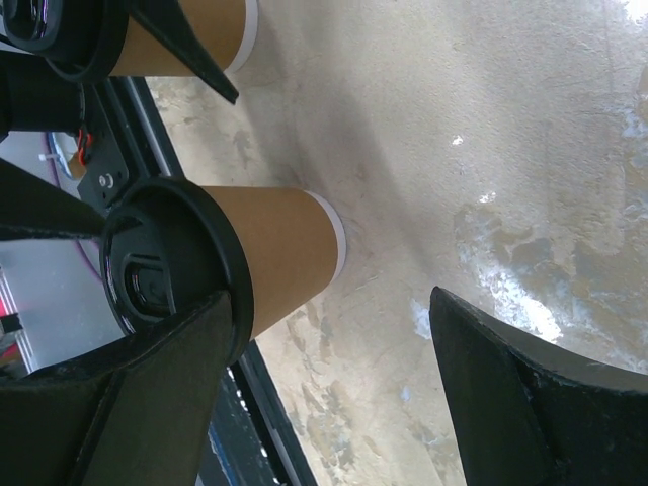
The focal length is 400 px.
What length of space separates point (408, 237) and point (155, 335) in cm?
13.7

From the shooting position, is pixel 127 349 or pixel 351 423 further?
pixel 351 423

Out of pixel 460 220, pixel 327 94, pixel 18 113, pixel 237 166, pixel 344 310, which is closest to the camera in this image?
pixel 460 220

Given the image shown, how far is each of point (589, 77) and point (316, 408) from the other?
0.784 ft

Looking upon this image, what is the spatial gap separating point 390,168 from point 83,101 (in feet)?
0.965

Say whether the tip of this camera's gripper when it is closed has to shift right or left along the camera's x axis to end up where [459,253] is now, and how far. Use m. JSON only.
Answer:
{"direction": "right", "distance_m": 0.061}

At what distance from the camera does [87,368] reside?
74 millimetres

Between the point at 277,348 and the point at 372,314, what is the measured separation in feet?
0.296

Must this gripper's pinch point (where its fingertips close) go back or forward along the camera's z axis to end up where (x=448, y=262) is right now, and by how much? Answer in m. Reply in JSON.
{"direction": "forward", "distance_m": 0.043}

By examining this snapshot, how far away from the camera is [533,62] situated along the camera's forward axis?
0.506ft

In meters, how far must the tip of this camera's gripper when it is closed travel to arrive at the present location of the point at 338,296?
0.090

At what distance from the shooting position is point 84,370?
0.073m

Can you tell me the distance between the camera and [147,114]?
1.062 ft

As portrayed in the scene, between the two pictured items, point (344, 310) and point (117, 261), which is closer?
point (117, 261)

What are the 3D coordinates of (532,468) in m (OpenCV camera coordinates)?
(0.037, 0.041, 0.073)

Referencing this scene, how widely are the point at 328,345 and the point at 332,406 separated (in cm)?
4.4

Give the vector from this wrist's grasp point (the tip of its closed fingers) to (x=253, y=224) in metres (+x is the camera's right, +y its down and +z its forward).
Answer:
(-0.031, -0.028, 0.016)

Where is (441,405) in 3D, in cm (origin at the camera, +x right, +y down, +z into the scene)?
(5.8, 8.3, 21.1)

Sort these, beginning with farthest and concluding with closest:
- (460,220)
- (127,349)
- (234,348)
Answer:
(460,220) > (234,348) > (127,349)

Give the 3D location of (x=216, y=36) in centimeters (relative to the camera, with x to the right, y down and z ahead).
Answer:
(-6.2, -11.4, 21.3)

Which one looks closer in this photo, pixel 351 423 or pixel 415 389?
pixel 415 389

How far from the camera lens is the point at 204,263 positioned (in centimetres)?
14.6

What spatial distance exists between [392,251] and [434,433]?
0.339ft

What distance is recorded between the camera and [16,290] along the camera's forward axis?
0.626 meters

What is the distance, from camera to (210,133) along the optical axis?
0.279 m

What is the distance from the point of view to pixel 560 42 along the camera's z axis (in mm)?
148

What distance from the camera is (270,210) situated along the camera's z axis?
0.181 m
